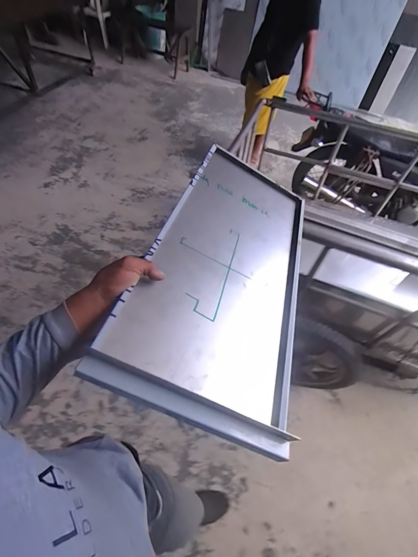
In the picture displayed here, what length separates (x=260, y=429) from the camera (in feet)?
1.228

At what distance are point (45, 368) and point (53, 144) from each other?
2.325m

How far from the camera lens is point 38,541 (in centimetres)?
19.5

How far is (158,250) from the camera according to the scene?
487 millimetres

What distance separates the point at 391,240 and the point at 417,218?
35.6 cm

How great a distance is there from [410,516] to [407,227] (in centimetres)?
145.6

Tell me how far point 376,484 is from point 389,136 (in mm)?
1700

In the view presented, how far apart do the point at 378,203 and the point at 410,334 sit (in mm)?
983

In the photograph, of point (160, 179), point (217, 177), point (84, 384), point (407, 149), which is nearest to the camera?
point (217, 177)

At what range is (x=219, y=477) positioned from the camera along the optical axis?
3.849 ft

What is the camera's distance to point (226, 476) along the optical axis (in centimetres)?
117.6

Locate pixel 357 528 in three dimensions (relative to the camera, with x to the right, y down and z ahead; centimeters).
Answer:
(58.2, 98.3, 110.1)

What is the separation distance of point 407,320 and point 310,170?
121.0cm

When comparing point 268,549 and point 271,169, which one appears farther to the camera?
point 271,169

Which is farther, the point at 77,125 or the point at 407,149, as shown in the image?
the point at 77,125

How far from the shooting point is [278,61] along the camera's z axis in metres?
1.629

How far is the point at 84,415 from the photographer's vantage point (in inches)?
49.23

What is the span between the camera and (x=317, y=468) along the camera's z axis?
3.891 ft

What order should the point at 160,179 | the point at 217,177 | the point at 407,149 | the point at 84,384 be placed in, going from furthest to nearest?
the point at 160,179 → the point at 407,149 → the point at 84,384 → the point at 217,177

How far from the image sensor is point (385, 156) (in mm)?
1587

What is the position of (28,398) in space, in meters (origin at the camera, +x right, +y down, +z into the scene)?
(-0.249, 0.165, 0.386)

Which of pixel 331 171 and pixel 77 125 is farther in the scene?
pixel 77 125

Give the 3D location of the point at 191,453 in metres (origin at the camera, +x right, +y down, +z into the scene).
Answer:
(-0.076, 0.759, 1.213)
